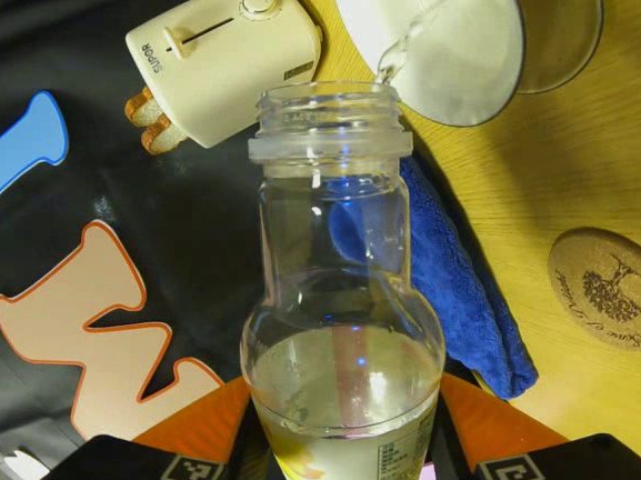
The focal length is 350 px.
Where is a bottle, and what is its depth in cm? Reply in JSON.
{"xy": [344, 345], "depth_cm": 8.7}
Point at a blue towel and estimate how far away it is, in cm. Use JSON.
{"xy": [508, 367], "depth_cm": 31.5}
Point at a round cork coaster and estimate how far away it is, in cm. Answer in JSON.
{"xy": [611, 283], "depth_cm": 16.3}
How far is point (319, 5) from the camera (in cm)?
26.3
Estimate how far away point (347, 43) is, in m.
0.284
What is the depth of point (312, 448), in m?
0.087
